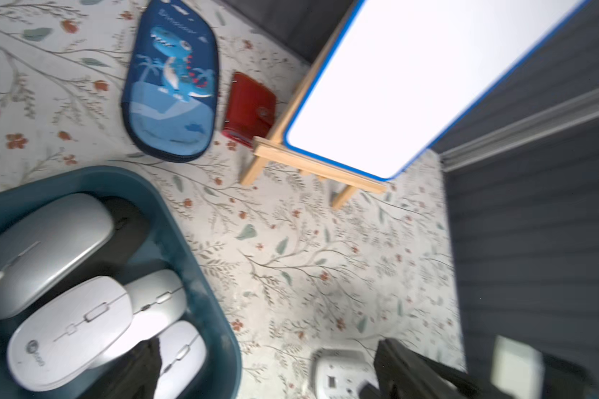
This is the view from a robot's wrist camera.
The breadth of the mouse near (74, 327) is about 5.6 centimeters.
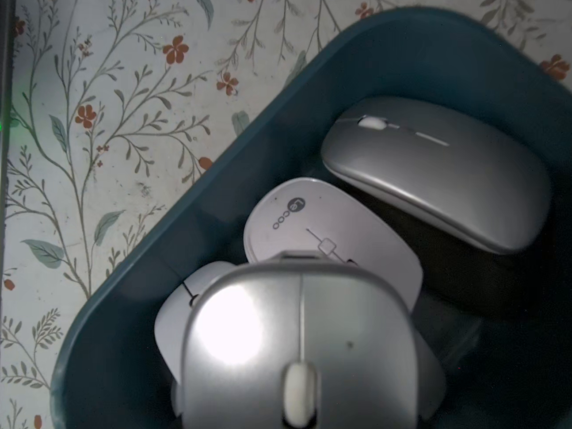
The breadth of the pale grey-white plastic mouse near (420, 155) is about 5.5 centimeters.
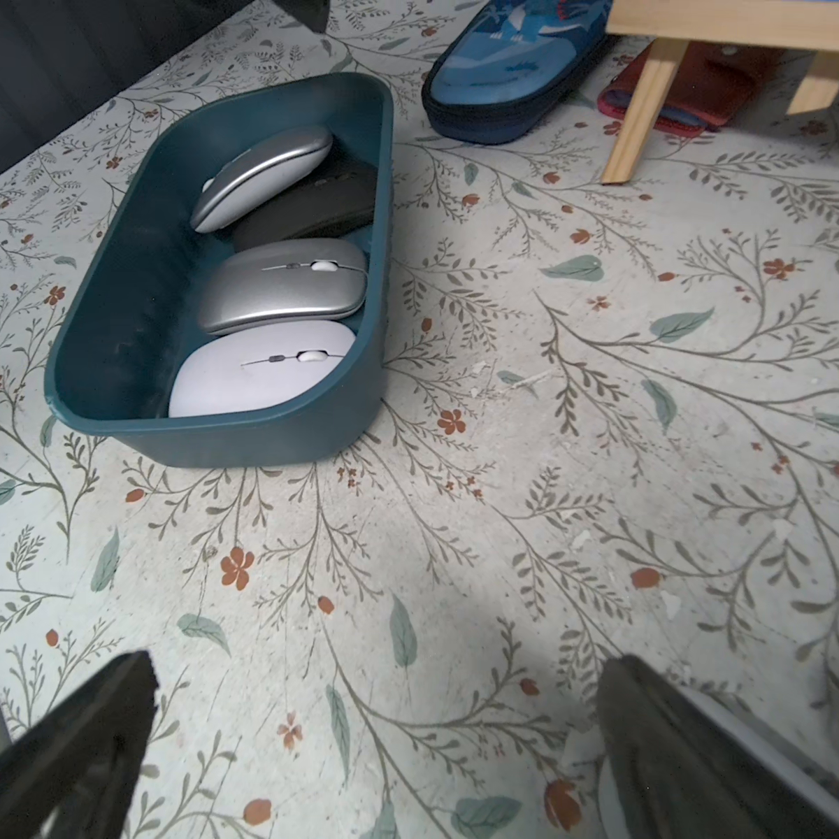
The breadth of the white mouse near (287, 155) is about 3.4 centimeters.
